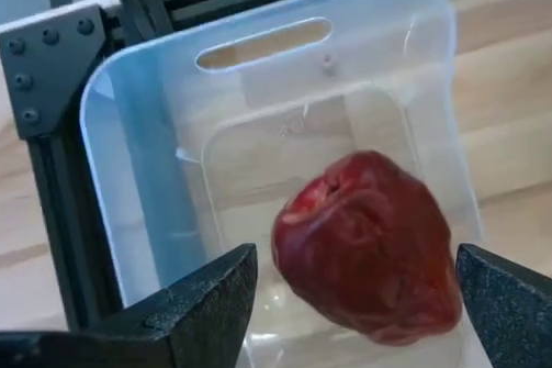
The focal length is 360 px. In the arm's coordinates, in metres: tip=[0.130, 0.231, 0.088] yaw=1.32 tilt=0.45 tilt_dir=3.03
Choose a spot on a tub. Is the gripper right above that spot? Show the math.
Tub: at (180, 160)
Spot straight below the gripper: (357, 255)
Error right in the picture ≈ -0.103 m
Error up in the picture ≈ 0.050 m
Picture right, in the arm's axes = (cos(yaw), sin(yaw)) = (cos(1.32), sin(1.32)) = (0.248, 0.969)
Picture up, in the arm's axes = (-sin(yaw), cos(yaw)) = (-0.969, 0.248)
Move = error right × picture right + error up × picture up = -0.103 × (0.248, 0.969) + 0.050 × (-0.969, 0.248) = (-0.074, -0.087) m
Target = tip + move = (0.130, 0.231) + (-0.074, -0.087) = (0.056, 0.144) m
Distance to move = √((-0.074)² + (-0.087)²) = 0.114 m
Lined up (within 0.02 m)? 0.114 ≥ 0.02, so no
